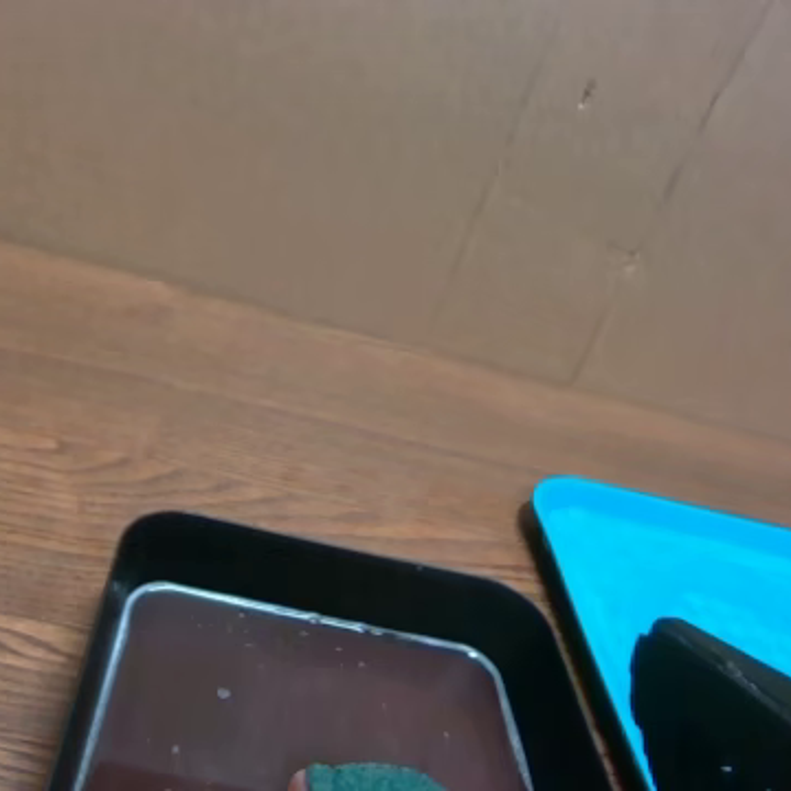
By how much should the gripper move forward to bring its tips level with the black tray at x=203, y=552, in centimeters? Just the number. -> 17.9
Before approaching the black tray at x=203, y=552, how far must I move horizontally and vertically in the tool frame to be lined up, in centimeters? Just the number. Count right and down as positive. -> [-3.8, 12.5]
